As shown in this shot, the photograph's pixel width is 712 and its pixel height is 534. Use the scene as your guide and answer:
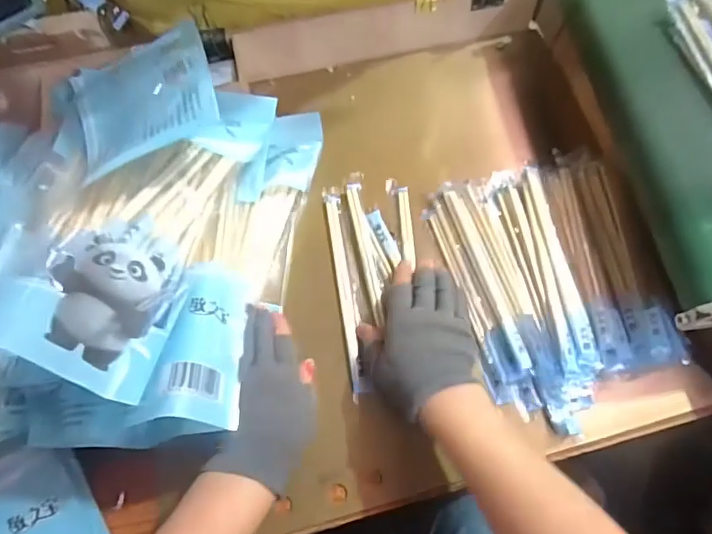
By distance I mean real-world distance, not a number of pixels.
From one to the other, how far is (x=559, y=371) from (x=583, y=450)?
78 mm

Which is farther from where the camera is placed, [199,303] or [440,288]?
[440,288]

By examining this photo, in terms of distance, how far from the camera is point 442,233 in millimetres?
526

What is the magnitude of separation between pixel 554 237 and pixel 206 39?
16.54 inches

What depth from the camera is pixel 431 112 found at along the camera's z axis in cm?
78.2

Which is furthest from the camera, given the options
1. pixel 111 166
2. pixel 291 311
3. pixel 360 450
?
pixel 291 311

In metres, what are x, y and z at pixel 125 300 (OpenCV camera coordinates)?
(-0.161, 0.024, 0.364)

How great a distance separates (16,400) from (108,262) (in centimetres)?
13.6

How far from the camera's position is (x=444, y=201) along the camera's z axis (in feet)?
1.740

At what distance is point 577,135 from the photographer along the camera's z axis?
23.05 inches

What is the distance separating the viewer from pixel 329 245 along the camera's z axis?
0.529 meters

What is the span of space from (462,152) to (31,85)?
57.2 centimetres

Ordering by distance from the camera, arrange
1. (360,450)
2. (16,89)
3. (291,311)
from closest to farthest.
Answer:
(360,450) → (291,311) → (16,89)

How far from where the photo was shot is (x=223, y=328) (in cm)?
42.2

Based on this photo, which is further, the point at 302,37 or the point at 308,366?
the point at 302,37

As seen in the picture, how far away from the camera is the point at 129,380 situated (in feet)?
1.125

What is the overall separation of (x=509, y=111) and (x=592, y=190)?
15.2cm

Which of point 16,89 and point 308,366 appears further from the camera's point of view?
point 16,89

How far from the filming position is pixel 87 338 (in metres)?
0.338

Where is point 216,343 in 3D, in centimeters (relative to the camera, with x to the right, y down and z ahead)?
(-11.1, 6.2, 41.1)

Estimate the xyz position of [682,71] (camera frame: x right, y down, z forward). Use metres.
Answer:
(0.311, -0.186, 0.462)

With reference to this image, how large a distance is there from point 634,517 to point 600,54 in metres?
0.787

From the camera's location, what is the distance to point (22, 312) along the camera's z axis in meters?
0.343
